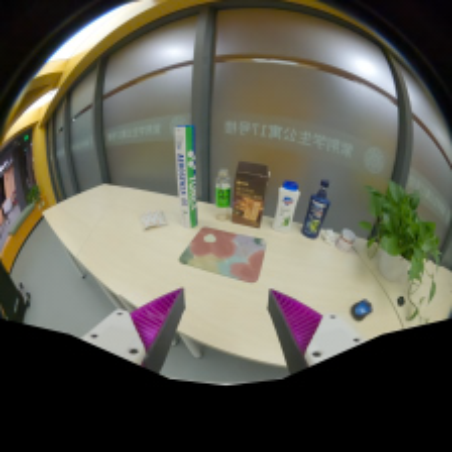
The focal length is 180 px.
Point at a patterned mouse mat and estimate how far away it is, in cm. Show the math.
Position in the image: (224, 253)
Edges: (190, 244), (260, 262)
Size in the image = sqrt((260 - 190)**2 + (262 - 244)**2) = 72 px
True size ~ 24.8 cm
Distance = focal length * true size / size in the image = 180 * 24.8 / 72 = 62.0 cm
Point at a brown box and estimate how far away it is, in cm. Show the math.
Position in the image: (251, 194)
Edges: (234, 191), (262, 196)
Size in the image = sqrt((262 - 234)**2 + (196 - 191)**2) = 28 px
True size ~ 10.5 cm
Distance = focal length * true size / size in the image = 180 * 10.5 / 28 = 67.5 cm
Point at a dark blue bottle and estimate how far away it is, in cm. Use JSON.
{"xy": [315, 210], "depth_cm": 59.6}
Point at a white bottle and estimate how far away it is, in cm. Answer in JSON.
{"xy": [287, 204], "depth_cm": 62.1}
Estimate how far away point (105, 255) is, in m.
0.535
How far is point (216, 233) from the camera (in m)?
0.671
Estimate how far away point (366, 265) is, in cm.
52.3
